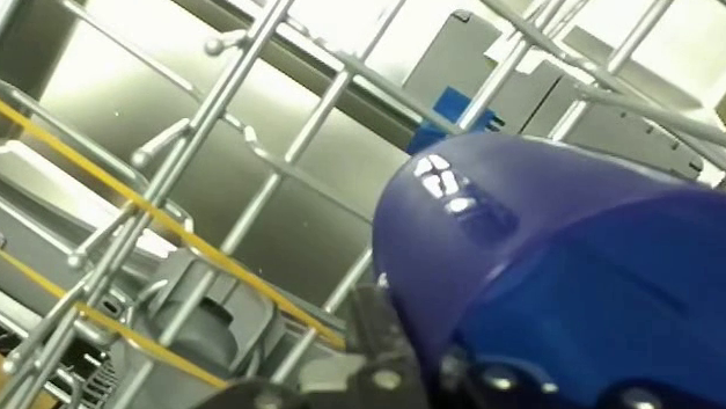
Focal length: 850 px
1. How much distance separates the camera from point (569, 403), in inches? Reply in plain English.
In this image, the depth of point (569, 403) is roughly 5 in.
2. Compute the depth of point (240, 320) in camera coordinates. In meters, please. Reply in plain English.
Point (240, 320) lies at roughly 0.30 m from the camera.
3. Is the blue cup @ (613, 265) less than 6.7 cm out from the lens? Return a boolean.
False
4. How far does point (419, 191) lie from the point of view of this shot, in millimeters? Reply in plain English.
Along the camera's viewing axis, point (419, 191) is 172 mm out.
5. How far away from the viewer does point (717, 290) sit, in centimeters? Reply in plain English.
Measured from the camera, point (717, 290) is 14 cm away.
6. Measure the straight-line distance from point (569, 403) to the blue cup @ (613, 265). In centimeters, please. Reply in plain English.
From point (569, 403) to the blue cup @ (613, 265) it is 2 cm.
